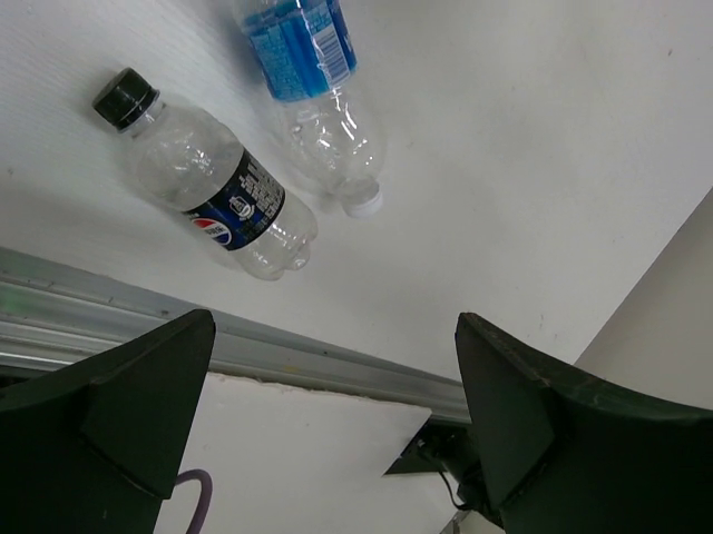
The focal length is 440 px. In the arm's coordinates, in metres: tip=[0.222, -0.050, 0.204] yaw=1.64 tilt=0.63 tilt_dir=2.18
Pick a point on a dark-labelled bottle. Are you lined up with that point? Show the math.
Dark-labelled bottle: pixel (206, 178)
Going straight down, the gripper lands at: (209, 186)
Error right in the image ≈ 0.000 m
Error up in the image ≈ 0.005 m
Image right, in the arm's axes = (cos(yaw), sin(yaw)) = (cos(1.64), sin(1.64)) = (-0.069, 0.998)
Image up, in the arm's axes = (-sin(yaw), cos(yaw)) = (-0.998, -0.069)
Move = error right × image right + error up × image up = 0.000 × (-0.069, 0.998) + 0.005 × (-0.998, -0.069) = (-0.005, 0.000) m
Goal = tip + move = (0.222, -0.050) + (-0.005, 0.000) = (0.217, -0.050) m
Distance to move = √((-0.005)² + 0.000²) = 0.005 m
Lined up (within 0.02 m)? 0.005 < 0.02, so yes
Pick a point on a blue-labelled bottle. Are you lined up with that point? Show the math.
Blue-labelled bottle: pixel (312, 78)
Going straight down, the gripper lands at: (209, 186)
Error right in the image ≈ 0.066 m
Error up in the image ≈ 0.054 m
Image right, in the arm's axes = (cos(yaw), sin(yaw)) = (cos(1.64), sin(1.64)) = (-0.069, 0.998)
Image up, in the arm's axes = (-sin(yaw), cos(yaw)) = (-0.998, -0.069)
Move = error right × image right + error up × image up = 0.066 × (-0.069, 0.998) + 0.054 × (-0.998, -0.069) = (-0.058, 0.062) m
Goal = tip + move = (0.222, -0.050) + (-0.058, 0.062) = (0.164, 0.012) m
Distance to move = √((-0.058)² + 0.062²) = 0.085 m
Lined up (within 0.02 m)? 0.085 ≥ 0.02, so no
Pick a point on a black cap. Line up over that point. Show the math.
Black cap: pixel (124, 98)
Going straight down, the gripper lands at: (209, 186)
Error right in the image ≈ -0.031 m
Error up in the image ≈ 0.050 m
Image right, in the arm's axes = (cos(yaw), sin(yaw)) = (cos(1.64), sin(1.64)) = (-0.069, 0.998)
Image up, in the arm's axes = (-sin(yaw), cos(yaw)) = (-0.998, -0.069)
Move = error right × image right + error up × image up = -0.031 × (-0.069, 0.998) + 0.050 × (-0.998, -0.069) = (-0.048, -0.034) m
Goal = tip + move = (0.222, -0.050) + (-0.048, -0.034) = (0.174, -0.084) m
Distance to move = √((-0.048)² + (-0.034)²) = 0.059 m
Lined up to begin with (within 0.02 m)? 0.059 ≥ 0.02, so no
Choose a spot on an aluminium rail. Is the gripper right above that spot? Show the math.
Aluminium rail: pixel (279, 345)
Going straight down, the gripper lands at: (209, 186)
Error right in the image ≈ 0.049 m
Error up in the image ≈ -0.189 m
Image right, in the arm's axes = (cos(yaw), sin(yaw)) = (cos(1.64), sin(1.64)) = (-0.069, 0.998)
Image up, in the arm's axes = (-sin(yaw), cos(yaw)) = (-0.998, -0.069)
Move = error right × image right + error up × image up = 0.049 × (-0.069, 0.998) + (-0.189) × (-0.998, -0.069) = (0.185, 0.062) m
Goal = tip + move = (0.222, -0.050) + (0.185, 0.062) = (0.407, 0.012) m
Distance to move = √(0.185² + 0.062²) = 0.195 m
Lined up (within 0.02 m)? 0.195 ≥ 0.02, so no
